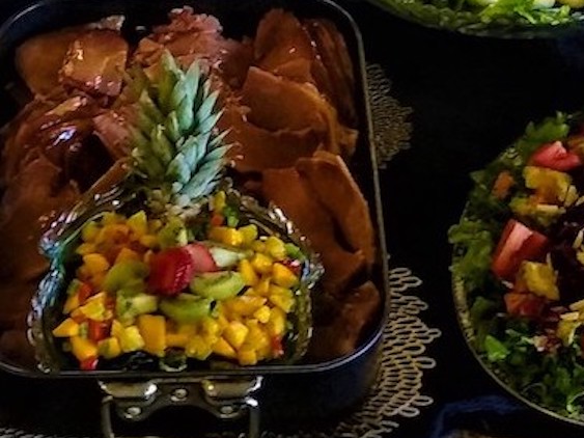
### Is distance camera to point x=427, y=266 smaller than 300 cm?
yes

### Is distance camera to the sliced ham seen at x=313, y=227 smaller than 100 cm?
no

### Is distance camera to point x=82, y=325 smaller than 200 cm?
yes

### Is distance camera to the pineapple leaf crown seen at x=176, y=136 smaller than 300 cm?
yes

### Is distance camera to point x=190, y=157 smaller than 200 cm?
yes

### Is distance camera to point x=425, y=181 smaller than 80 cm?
no

